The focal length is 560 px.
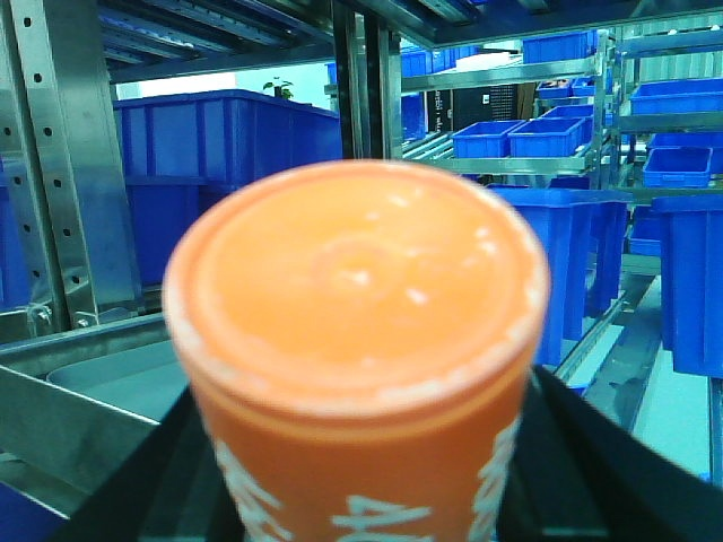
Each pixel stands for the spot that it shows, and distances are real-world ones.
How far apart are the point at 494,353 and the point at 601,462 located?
0.089 feet

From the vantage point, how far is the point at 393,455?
6.7 centimetres

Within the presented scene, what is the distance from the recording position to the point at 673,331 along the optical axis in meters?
0.542

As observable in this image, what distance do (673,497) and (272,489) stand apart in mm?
50

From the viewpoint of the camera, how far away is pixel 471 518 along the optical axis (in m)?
0.081

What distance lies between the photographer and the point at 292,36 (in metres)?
1.148

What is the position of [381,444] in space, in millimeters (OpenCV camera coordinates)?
(2, 23, 66)

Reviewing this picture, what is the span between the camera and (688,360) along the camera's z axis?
529 millimetres

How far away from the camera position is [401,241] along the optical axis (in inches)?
3.15

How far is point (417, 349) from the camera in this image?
0.068 meters

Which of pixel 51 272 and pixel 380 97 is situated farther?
pixel 380 97

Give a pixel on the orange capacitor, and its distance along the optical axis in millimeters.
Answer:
[362, 294], 74 millimeters

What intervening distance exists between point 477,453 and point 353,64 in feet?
3.317

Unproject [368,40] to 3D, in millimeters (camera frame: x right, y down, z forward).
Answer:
(15, -391, 1031)

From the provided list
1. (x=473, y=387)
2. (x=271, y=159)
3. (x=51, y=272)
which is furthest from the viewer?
(x=271, y=159)

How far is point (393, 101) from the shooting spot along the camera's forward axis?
106.6 centimetres

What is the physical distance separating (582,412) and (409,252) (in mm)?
41

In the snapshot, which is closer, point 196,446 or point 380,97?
point 196,446
